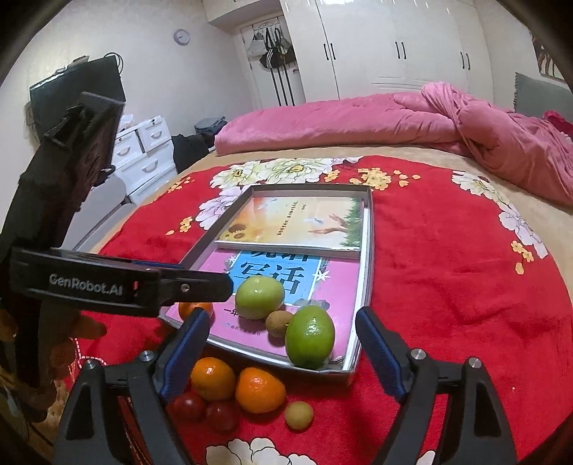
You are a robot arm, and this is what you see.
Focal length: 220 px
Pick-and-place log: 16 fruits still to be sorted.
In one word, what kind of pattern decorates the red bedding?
Floral
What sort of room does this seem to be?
It looks like a bedroom, with a large bed and tall white cabinets.
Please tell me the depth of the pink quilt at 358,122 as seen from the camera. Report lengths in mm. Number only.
593
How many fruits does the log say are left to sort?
The log says 16 fruits are left to sort.
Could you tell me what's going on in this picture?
A black gripper reaches over a bed where an open metal tin sits with fruit-like items in and in front of it. The bedding beneath is red with flowers, and a pink cover is bunched up further back. White cabinets and a set of drawers stand behind the bed.
